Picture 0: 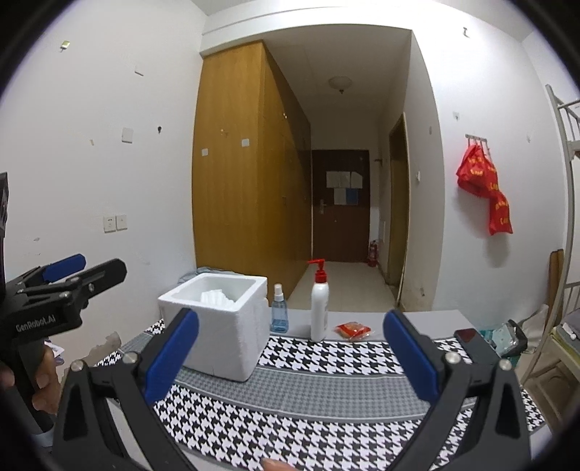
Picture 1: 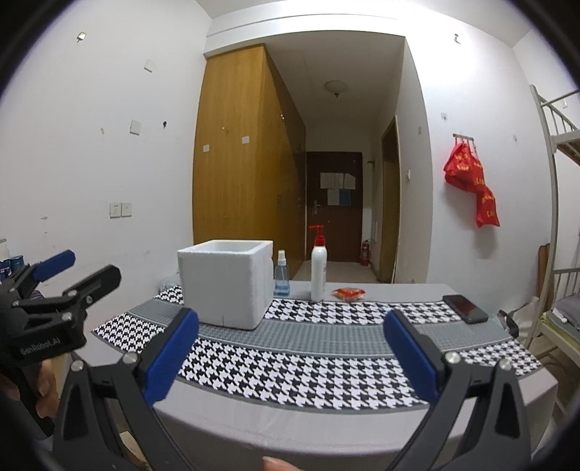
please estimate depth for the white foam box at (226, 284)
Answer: 16 in
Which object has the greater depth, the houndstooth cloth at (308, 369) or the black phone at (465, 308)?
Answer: The black phone
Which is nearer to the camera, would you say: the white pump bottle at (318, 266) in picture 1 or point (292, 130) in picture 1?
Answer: The white pump bottle at (318, 266) in picture 1
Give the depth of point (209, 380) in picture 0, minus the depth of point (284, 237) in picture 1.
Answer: -87 in
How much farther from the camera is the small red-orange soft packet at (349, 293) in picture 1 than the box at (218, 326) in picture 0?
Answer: 9 in
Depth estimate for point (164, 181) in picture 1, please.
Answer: 54 in
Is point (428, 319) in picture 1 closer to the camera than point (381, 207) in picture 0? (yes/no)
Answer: Yes
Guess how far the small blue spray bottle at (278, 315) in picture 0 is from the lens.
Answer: 21 in
